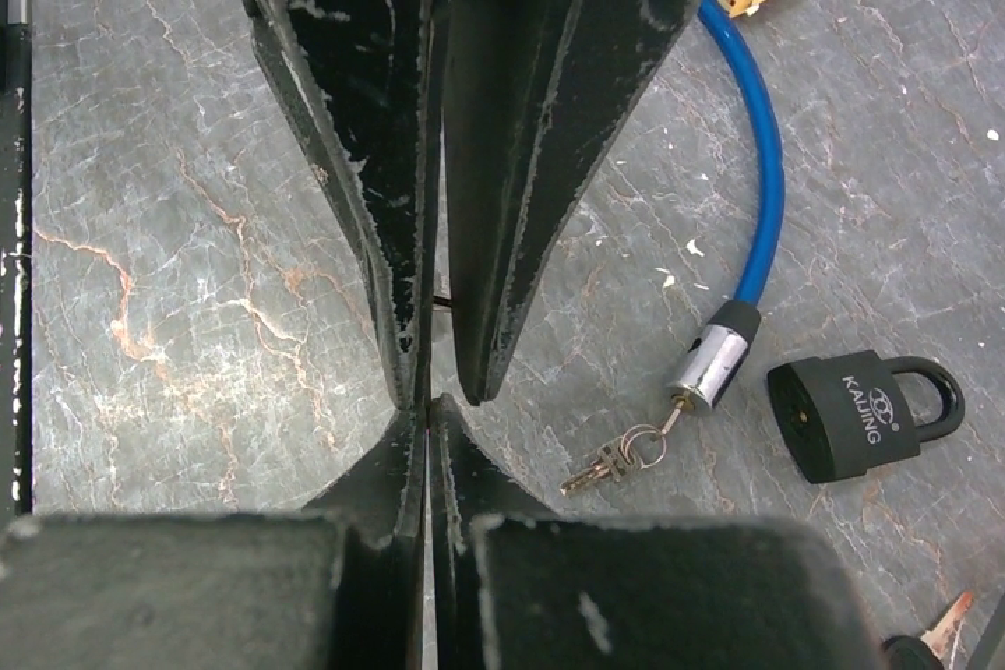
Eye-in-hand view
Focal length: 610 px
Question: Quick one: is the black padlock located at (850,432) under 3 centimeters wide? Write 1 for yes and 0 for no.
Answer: 0

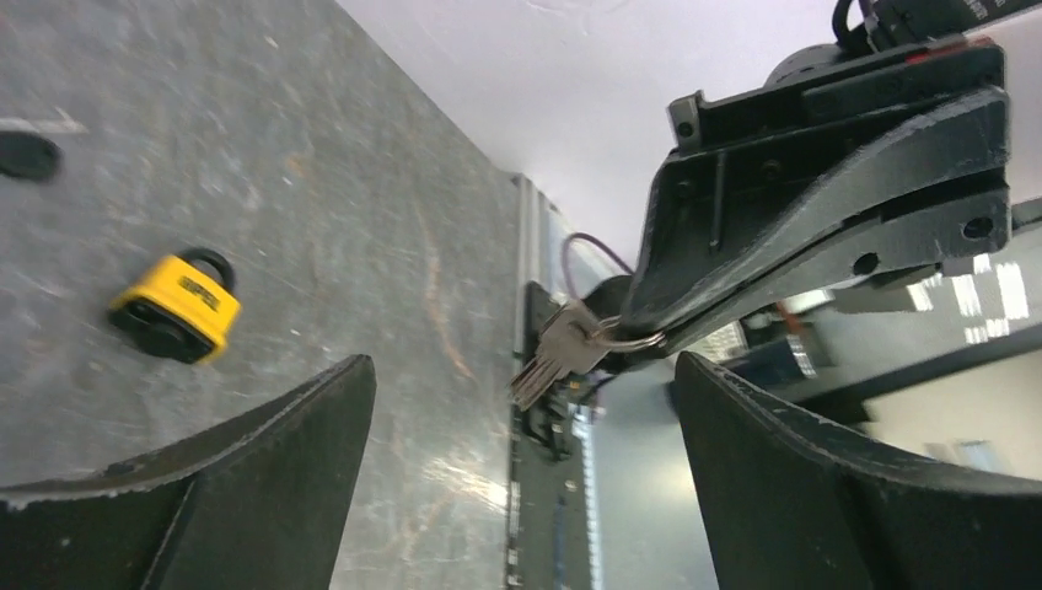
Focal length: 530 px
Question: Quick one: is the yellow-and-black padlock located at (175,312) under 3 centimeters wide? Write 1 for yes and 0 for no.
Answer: 0

